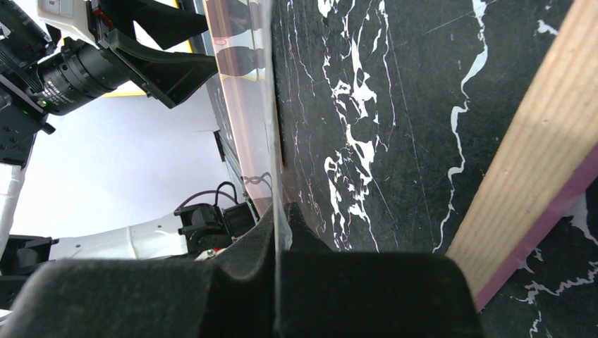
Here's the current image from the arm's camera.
Can you see whether the spot at (115,121) or the spot at (185,251) is farther from the camera?
Answer:
the spot at (115,121)
Work out how far the spot at (411,249) is from the camera's viewpoint. Report lengths in centimetres.
Answer:
16.4 cm
The spot at (379,172) — depth (centimetres)?
Answer:
16.8 cm
If I'm looking through this camera, how far away is the spot at (456,210) (centimetres)?
Answer:
12.5 cm
Distance of the spot at (99,134) from the lens (centimetres)?
Answer:
70.4 cm
Estimate, in the real 3D scene, the distance from the spot at (411,249) to the spot at (456,210). Report lengths in centimetres.
Answer:
4.7 cm
